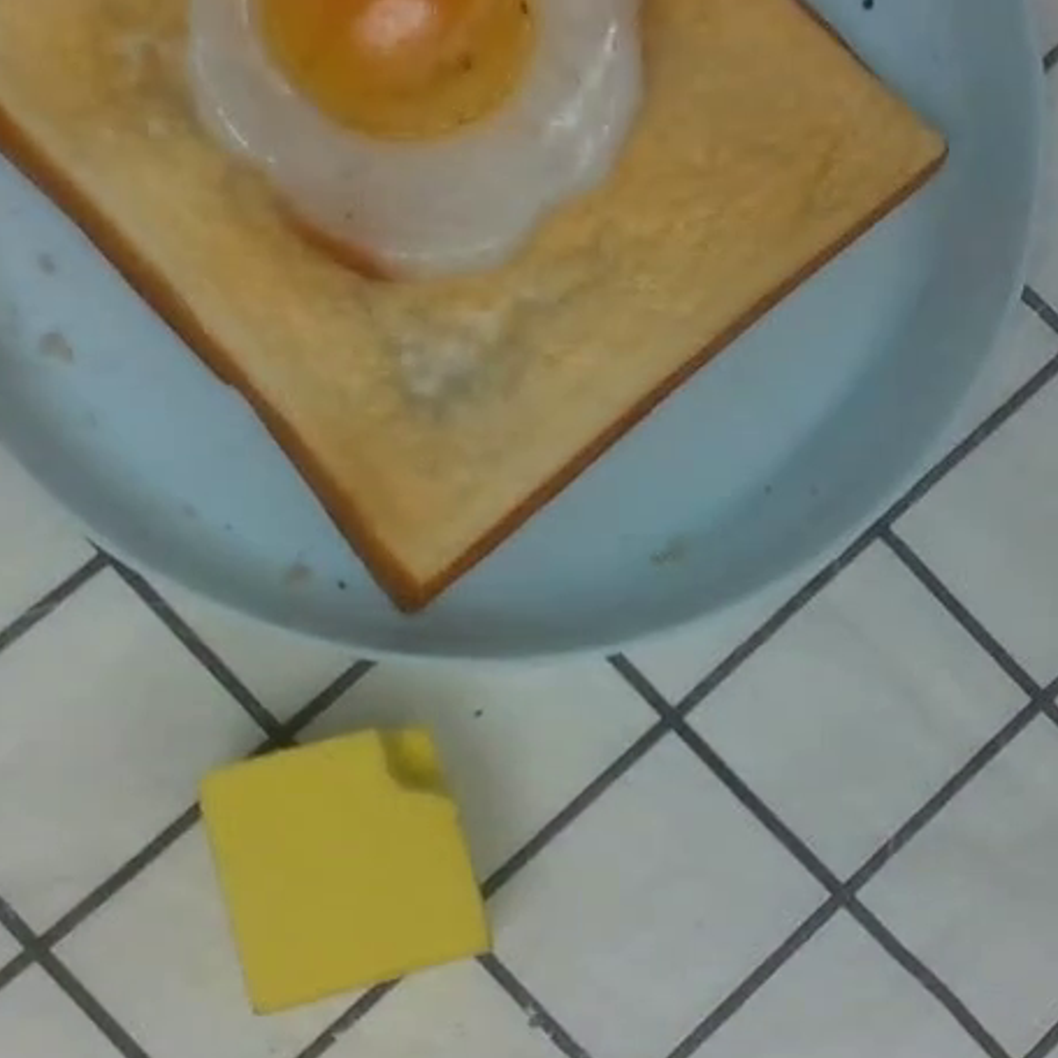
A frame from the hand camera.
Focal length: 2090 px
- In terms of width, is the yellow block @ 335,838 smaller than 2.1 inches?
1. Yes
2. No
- 1.
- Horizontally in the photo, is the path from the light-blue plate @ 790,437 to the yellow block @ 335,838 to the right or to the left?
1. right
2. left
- 2.
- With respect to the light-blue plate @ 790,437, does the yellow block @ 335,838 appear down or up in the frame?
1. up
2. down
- 2.
